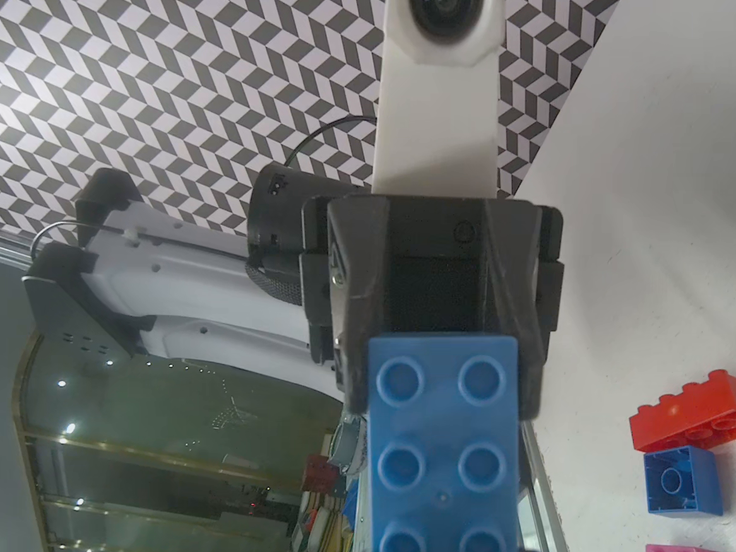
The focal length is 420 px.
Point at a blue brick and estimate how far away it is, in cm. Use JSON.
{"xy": [442, 379], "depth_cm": 8.9}
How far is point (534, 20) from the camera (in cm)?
48.0
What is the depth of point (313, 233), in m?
0.163
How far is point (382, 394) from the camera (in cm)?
8.9
